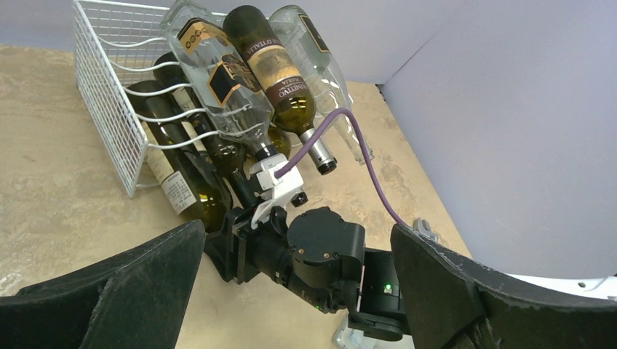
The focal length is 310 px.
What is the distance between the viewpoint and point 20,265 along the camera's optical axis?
0.335 meters

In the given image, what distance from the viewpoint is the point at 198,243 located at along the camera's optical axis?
0.139m

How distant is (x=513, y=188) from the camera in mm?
761

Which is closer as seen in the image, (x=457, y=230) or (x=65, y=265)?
(x=65, y=265)

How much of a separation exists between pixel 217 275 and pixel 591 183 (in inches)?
29.84

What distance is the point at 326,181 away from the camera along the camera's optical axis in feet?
2.132

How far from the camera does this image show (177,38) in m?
0.417

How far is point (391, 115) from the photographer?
0.930 meters

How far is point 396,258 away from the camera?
14.0cm

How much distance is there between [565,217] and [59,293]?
2.879 feet

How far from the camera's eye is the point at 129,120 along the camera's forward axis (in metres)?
0.344

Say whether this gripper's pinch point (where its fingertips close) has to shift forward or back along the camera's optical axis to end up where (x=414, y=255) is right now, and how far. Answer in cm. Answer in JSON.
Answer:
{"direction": "back", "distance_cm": 3.2}

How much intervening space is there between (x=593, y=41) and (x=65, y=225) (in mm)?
957

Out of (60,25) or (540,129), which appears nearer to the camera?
(60,25)

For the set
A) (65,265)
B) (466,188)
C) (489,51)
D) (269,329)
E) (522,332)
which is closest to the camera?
(522,332)

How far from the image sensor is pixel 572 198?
676mm

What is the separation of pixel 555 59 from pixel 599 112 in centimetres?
14.3

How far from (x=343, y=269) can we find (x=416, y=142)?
29.70 inches

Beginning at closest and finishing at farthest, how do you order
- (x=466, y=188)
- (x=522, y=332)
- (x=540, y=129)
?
(x=522, y=332) < (x=540, y=129) < (x=466, y=188)

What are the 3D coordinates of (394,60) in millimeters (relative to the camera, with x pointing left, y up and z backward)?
(-241, 336, -915)

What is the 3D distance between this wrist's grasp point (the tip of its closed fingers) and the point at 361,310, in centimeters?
19.8

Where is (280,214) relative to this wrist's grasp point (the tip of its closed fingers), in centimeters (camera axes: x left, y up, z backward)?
(2.9, -2.0, -21.3)

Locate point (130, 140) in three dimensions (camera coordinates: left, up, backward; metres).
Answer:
(0.207, 0.040, -0.355)

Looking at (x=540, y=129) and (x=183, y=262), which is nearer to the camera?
(x=183, y=262)

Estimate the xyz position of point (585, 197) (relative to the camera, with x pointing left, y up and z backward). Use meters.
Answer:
(-0.579, -0.046, -0.659)

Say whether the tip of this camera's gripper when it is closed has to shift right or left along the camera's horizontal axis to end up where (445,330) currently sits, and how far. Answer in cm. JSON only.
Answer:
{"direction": "right", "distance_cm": 4.6}

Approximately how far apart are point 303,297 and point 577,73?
0.730m
